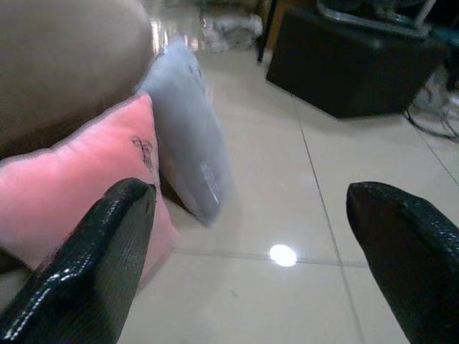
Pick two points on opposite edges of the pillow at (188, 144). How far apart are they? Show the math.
Actual size ≈ 39.6 cm
Endpoints: (165, 48), (208, 222)
Size in the image = √((208 − 165)² + (222 − 48)²) = 179 px
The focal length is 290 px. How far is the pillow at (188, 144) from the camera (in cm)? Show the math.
Distance = focal length × actual size ÷ size in the image = 290 × 39.6 ÷ 179 = 64.2 cm
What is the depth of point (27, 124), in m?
0.39
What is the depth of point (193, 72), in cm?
59.4
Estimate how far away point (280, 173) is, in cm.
86.8
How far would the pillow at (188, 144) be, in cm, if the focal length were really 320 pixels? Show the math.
Distance = focal length × actual size ÷ size in the image = 320 × 39.6 ÷ 179 = 70.8 cm
